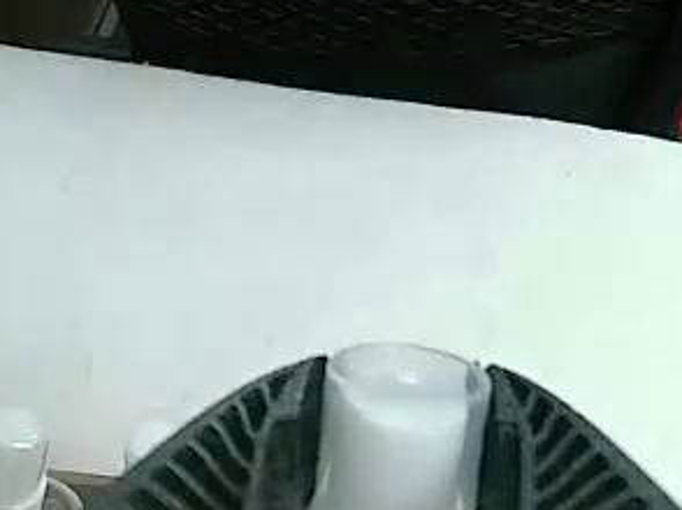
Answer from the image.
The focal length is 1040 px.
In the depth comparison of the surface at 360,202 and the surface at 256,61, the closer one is the surface at 360,202.
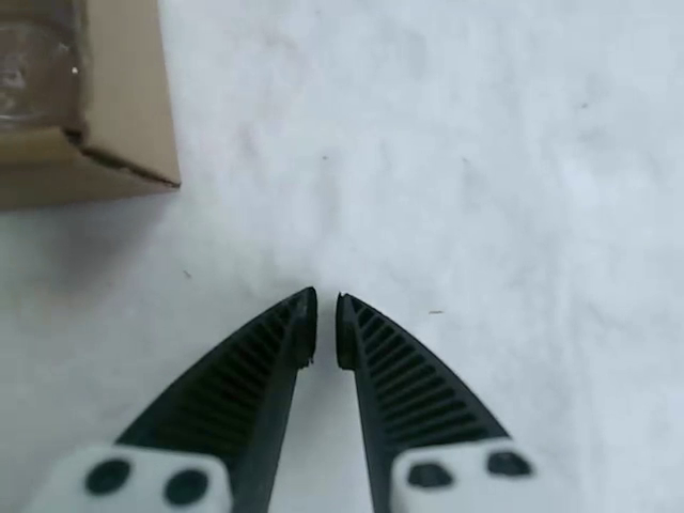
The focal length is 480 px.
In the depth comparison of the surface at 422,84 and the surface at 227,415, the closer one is the surface at 227,415.
